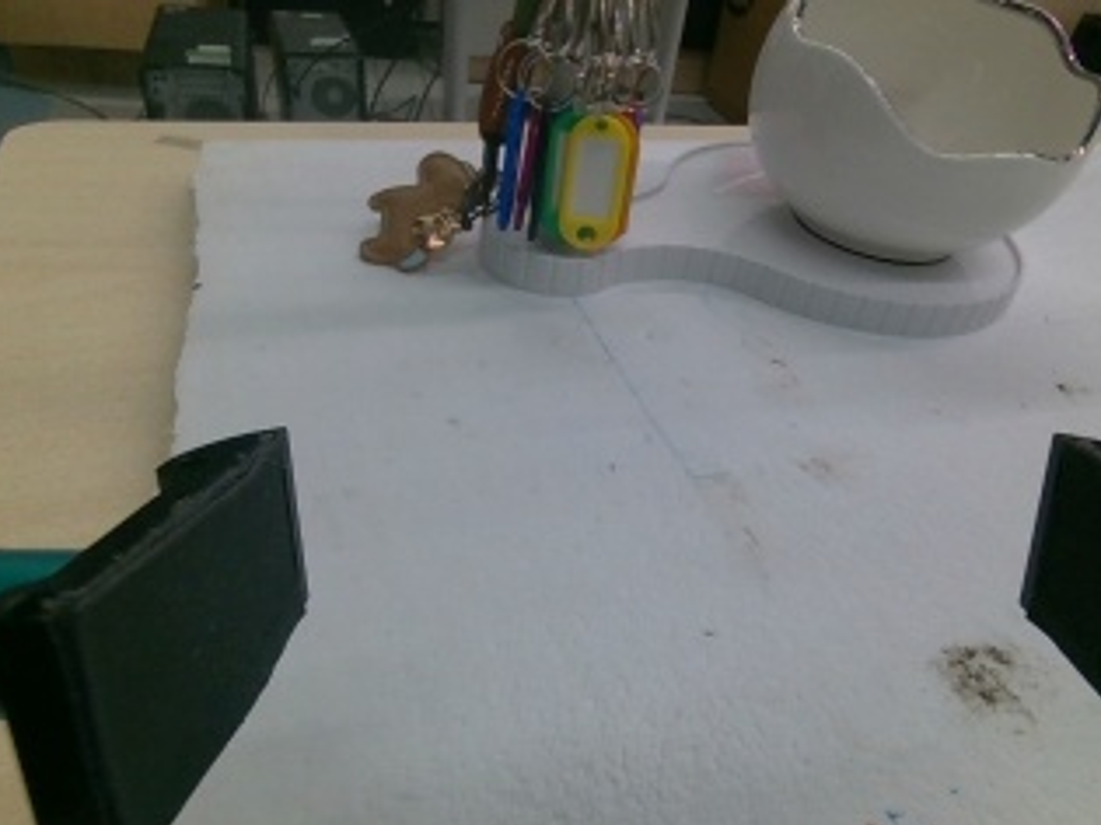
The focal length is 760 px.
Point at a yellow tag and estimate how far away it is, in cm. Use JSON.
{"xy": [599, 141], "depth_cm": 25.9}
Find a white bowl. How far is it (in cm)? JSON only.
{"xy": [927, 110], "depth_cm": 35.9}
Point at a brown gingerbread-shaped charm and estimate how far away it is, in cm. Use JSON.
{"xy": [424, 201], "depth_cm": 29.6}
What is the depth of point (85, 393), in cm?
24.2
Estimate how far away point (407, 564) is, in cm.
18.6
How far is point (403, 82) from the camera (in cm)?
222.2
